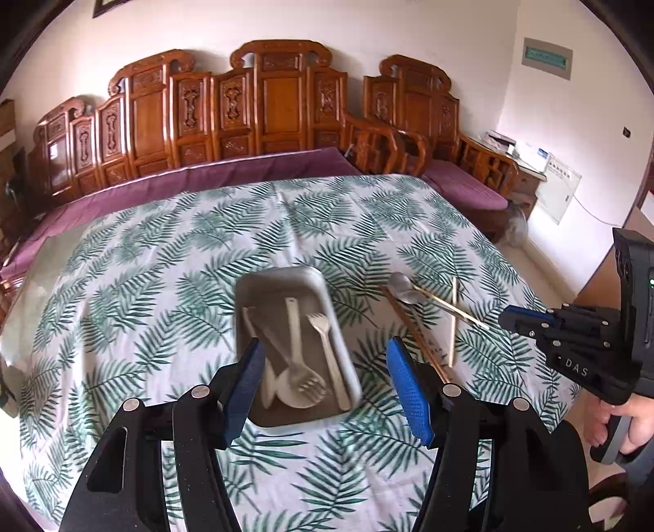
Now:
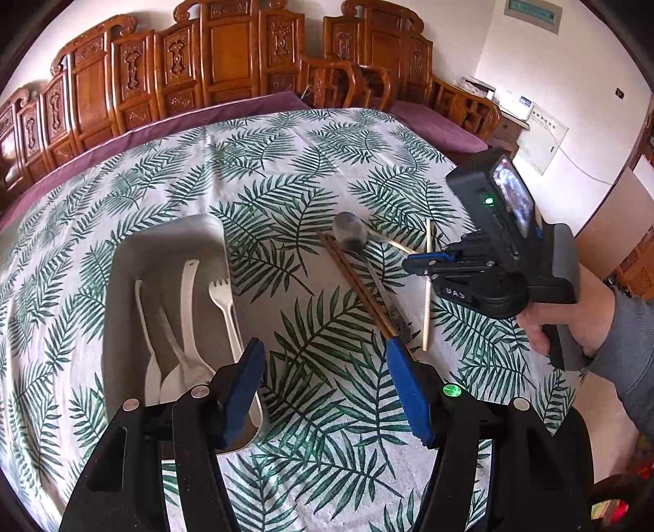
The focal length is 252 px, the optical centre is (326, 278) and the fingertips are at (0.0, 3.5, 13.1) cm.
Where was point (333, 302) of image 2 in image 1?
[391, 333]
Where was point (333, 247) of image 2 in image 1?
[391, 297]
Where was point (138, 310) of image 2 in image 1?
[248, 329]
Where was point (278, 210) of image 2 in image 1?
[348, 267]
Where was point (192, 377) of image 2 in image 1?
[296, 377]
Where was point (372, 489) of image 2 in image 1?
[416, 456]
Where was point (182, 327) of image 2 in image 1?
[292, 343]
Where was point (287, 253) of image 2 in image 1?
[358, 299]
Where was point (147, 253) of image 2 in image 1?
[254, 289]
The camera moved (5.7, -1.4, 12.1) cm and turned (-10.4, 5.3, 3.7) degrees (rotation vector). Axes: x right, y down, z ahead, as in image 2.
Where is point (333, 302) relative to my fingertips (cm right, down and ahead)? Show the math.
Match in image 1: (391, 333)
Lens distortion: too large to triangulate
Depth by eye ≈ 24.5 cm
Right of the camera = (x − centre x) × depth / focal length = (333 − 326) × 24.5 / 252 = 0.7 cm
Down from the camera = (y − centre y) × depth / focal length = (302 − 278) × 24.5 / 252 = 2.3 cm
From the fingertips = (right, down, depth) − fingertips = (0.7, 2.3, 24.5) − (0.0, 3.5, 13.1) = (0.7, -1.2, 11.4) cm
Between the fingers? no
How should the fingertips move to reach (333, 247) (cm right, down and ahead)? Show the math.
Match in image 1: (391, 297)
Lens distortion: too large to triangulate
Depth by eye ≈ 28.5 cm
Right of the camera = (x − centre x) × depth / focal length = (333 − 326) × 28.5 / 252 = 0.8 cm
Down from the camera = (y − centre y) × depth / focal length = (247 − 278) × 28.5 / 252 = -3.5 cm
From the fingertips = (right, down, depth) − fingertips = (0.8, -3.5, 28.5) − (0.0, 3.5, 13.1) = (0.8, -7.0, 15.4) cm
Between the fingers? no
